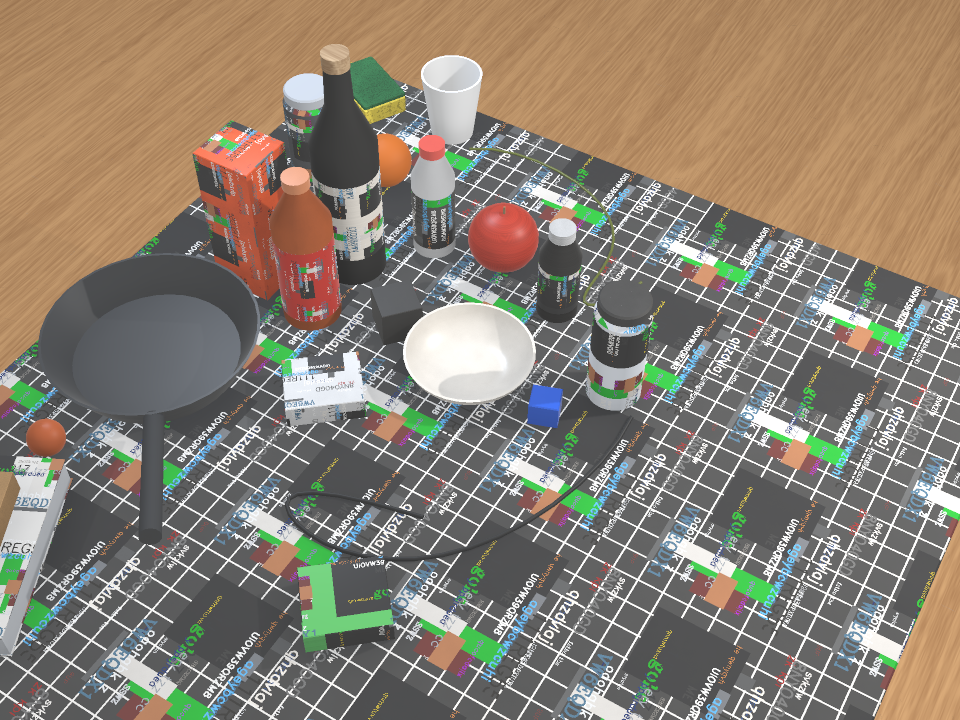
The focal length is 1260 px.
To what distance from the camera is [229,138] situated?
1372 mm

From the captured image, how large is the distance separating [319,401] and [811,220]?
1750 millimetres

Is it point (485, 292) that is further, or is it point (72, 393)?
point (485, 292)

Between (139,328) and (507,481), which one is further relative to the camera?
(139,328)

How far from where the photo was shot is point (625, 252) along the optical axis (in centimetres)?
153.3

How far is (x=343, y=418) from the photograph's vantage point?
1.36 m

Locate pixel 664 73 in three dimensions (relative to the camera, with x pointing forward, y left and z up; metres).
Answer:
(3.143, -0.459, 0.713)

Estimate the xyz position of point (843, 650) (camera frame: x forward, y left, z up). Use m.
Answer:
(1.186, -0.341, -0.273)

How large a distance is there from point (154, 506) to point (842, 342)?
2.552ft

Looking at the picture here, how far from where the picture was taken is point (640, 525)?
1.28m

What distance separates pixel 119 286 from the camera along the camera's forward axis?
1.46 meters

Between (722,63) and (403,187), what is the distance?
5.889 feet

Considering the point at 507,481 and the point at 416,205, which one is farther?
the point at 416,205

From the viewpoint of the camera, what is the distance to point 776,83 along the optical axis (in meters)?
3.12

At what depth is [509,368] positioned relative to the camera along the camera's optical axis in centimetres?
140.2

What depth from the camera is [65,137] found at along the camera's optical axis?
2.96 metres

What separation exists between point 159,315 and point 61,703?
0.48 metres
